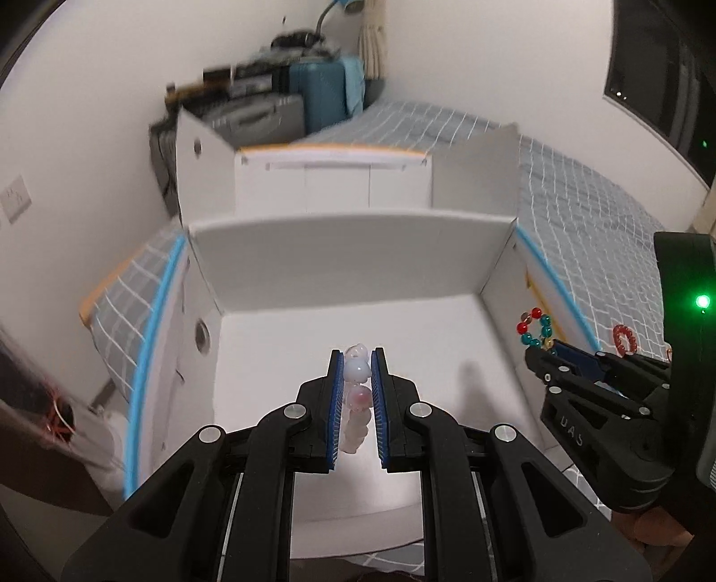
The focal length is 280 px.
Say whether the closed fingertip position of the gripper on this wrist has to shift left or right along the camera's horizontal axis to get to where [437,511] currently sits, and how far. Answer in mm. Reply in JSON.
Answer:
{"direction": "right", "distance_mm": 17}

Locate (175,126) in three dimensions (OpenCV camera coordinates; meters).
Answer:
(-0.451, -0.417, 0.481)

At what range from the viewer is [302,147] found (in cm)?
40.4

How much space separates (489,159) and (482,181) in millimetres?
33

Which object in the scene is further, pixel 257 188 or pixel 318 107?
pixel 318 107

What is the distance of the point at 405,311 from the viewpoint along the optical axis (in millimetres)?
317

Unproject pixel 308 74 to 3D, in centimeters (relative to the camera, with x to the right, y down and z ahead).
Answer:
(-15.4, -70.8, 67.0)

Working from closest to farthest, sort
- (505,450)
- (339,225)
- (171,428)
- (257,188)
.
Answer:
(505,450), (171,428), (339,225), (257,188)

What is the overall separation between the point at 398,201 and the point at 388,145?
1.229 feet

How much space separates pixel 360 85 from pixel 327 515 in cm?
123.5

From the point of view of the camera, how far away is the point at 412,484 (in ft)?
0.630

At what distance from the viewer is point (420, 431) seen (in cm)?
7.1

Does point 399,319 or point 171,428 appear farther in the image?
point 399,319

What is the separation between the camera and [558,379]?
0.119 metres

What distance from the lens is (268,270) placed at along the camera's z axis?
0.256 m

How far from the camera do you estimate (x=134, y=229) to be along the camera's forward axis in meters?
0.626

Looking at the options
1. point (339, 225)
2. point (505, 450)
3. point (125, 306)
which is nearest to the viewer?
point (505, 450)

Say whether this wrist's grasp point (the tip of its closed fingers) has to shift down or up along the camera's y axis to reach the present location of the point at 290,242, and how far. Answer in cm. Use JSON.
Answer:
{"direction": "up", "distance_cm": 8.0}

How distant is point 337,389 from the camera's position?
0.307ft

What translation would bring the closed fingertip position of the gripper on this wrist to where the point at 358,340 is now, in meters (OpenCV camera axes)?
(0.003, 0.013, 0.156)

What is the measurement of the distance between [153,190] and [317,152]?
0.607 m

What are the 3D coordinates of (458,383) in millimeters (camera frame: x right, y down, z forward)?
(104, 91, 258)

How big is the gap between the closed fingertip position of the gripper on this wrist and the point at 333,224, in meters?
0.141

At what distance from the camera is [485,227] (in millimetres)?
259

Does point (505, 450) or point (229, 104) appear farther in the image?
point (229, 104)

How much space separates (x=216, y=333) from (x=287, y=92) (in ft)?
2.817

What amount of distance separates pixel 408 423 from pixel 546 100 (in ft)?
4.215
